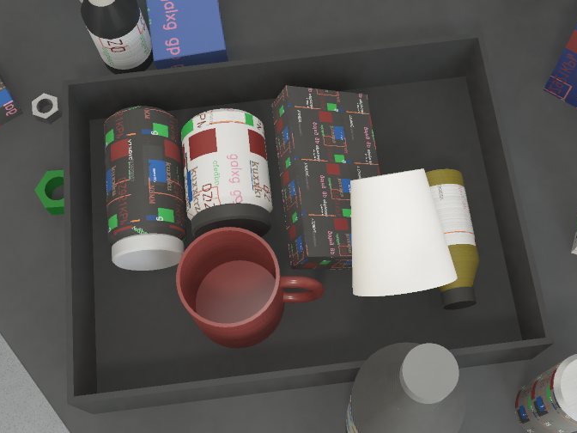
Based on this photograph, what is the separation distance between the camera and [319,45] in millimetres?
839

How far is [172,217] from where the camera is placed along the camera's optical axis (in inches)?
28.09

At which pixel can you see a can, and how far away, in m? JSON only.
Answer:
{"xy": [572, 396], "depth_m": 0.574}

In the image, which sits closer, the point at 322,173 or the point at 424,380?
the point at 424,380

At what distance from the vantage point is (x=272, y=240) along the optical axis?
76.3cm

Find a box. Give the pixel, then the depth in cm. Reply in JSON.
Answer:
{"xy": [321, 170], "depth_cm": 72.2}

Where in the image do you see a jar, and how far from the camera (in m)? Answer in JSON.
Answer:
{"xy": [226, 172], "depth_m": 0.704}

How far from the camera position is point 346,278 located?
0.75 m

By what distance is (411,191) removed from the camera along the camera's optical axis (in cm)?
64.2

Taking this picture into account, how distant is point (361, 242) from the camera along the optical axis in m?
0.65

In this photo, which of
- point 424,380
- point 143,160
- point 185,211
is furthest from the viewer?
point 185,211

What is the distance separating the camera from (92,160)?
800 mm

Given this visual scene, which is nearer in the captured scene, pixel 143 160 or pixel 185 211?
pixel 143 160

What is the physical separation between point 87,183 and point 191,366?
206 millimetres

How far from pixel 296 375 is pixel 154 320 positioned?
0.17 metres

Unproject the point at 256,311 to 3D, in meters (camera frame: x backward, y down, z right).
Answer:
(-0.736, 0.088, -0.030)

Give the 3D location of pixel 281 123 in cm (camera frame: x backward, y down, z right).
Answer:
(-74.9, -8.8, -0.7)

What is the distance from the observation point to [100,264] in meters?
0.76

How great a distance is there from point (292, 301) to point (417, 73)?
0.880 feet

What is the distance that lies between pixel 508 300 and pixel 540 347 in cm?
8.1

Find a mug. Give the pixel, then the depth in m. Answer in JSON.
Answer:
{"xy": [237, 287], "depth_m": 0.744}
